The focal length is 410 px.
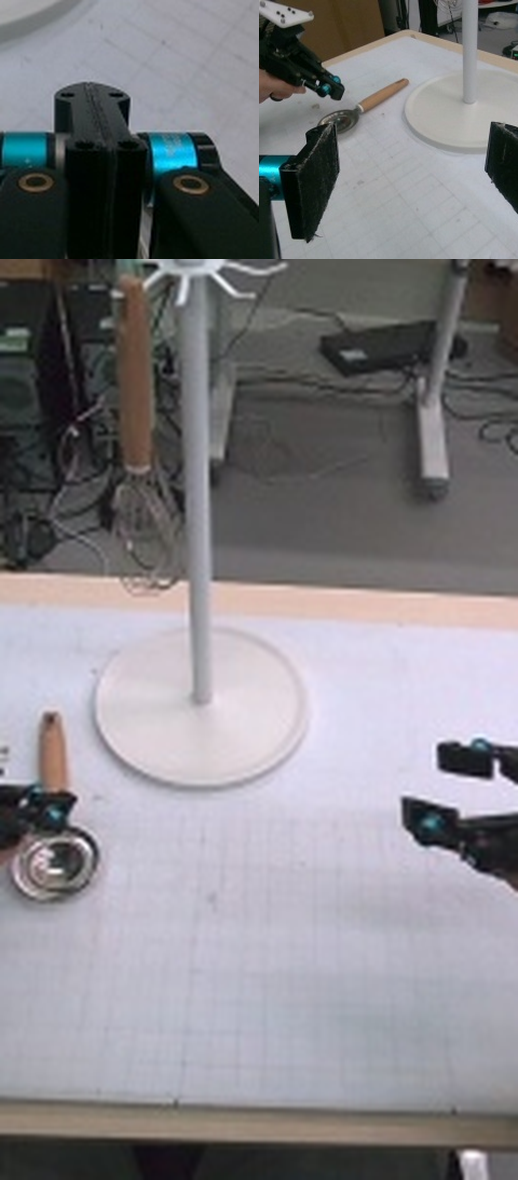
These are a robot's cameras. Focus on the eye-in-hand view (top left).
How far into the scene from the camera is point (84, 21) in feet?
0.699

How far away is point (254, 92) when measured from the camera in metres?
0.215

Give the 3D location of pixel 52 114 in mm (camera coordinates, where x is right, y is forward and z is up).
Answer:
(-35, 179, 7)

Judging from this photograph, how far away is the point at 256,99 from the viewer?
0.698 ft

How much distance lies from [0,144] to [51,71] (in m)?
0.125

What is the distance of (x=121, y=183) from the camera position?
0.072 meters

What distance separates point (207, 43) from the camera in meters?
0.225

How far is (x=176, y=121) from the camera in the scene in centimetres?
19.4

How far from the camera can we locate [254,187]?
0.187 meters

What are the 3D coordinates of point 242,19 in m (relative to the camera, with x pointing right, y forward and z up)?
(0.063, 0.241, 0.063)

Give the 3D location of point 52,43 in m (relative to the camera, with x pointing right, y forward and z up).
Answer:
(-0.039, 0.200, 0.043)

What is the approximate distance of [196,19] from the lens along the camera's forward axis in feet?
0.763

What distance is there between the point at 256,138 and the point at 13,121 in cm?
11.1

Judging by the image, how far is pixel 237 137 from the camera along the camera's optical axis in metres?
0.198

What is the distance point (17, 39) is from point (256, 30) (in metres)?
0.132
